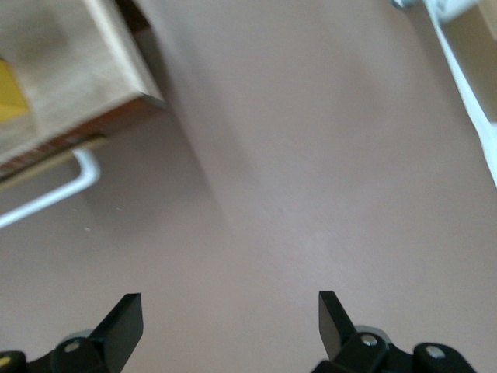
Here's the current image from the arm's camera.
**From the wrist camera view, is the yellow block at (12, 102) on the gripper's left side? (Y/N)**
Y

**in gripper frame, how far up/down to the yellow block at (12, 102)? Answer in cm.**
12.5 cm up

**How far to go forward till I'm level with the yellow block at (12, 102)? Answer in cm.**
13.1 cm

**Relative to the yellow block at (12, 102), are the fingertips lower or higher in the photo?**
lower

